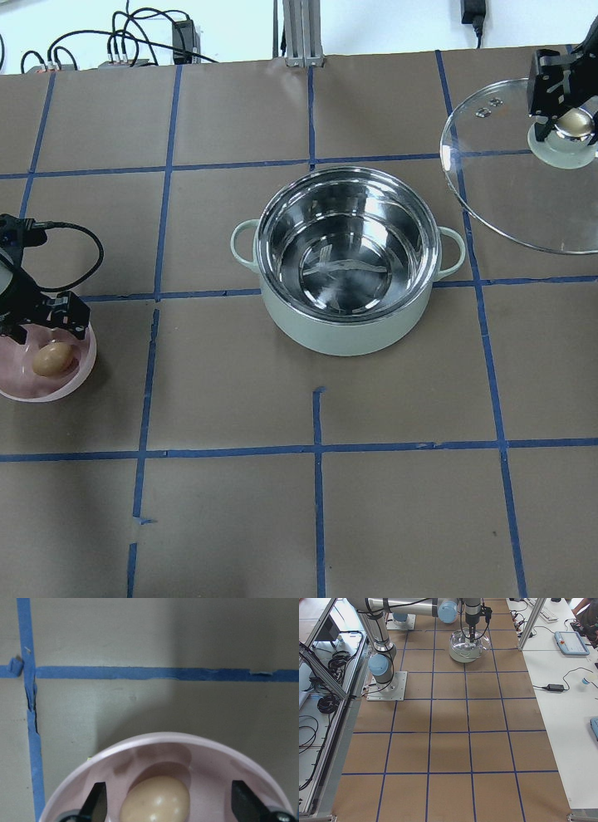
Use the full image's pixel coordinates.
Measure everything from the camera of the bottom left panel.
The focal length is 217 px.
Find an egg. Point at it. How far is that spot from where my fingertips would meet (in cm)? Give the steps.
Where the fingertips would meet: at (167, 788), depth ≈ 16.0 cm
Egg: at (156, 801), depth ≈ 14.7 cm
Forward = object depth − fingertip depth = 14.7 − 16.0 = -1.3 cm
Right of the fingertips ≈ -0.8 cm
Down from the fingertips ≈ 0.4 cm
Straight-line distance = √(forward² + right² + down²) = √((-1.3)² + (-0.8)² + 0.4²) = 1.6 cm
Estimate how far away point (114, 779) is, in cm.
16.9
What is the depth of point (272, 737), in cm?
18.5
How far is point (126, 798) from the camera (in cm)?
15.8
